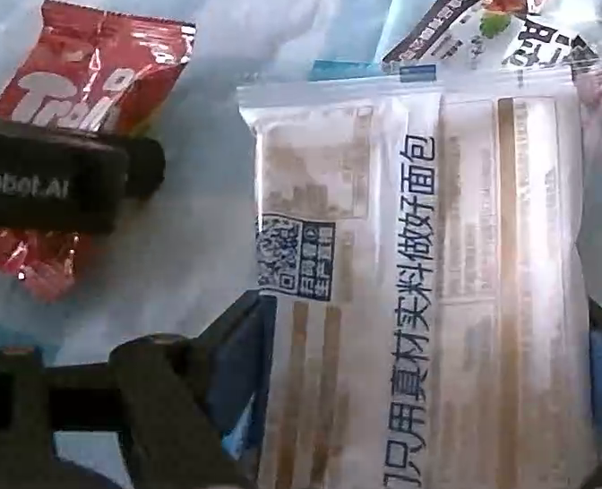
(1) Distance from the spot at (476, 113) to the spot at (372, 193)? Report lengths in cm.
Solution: That's roughly 2.9 cm.
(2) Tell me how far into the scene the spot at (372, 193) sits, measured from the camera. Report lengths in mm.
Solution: Close to 144 mm.
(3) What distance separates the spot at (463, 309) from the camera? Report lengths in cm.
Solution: Roughly 13.0 cm.
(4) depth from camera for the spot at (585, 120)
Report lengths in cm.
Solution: Looks like 13.7 cm.
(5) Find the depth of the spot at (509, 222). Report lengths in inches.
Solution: Close to 5.2 in.
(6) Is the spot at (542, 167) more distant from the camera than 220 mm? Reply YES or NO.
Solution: NO
